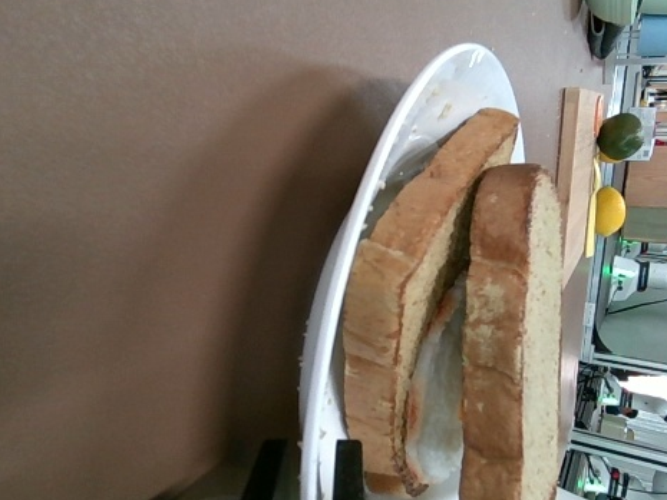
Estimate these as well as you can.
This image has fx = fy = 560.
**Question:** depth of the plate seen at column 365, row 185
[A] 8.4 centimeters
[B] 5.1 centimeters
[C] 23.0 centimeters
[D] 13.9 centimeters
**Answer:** D

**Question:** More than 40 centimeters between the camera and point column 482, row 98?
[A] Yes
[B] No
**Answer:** B

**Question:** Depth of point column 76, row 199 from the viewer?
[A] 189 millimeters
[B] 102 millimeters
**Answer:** B

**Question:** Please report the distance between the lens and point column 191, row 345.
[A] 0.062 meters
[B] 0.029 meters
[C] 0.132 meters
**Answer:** C

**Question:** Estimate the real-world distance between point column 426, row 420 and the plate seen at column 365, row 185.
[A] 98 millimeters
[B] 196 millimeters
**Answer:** A

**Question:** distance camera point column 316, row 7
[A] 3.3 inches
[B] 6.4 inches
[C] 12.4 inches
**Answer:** B

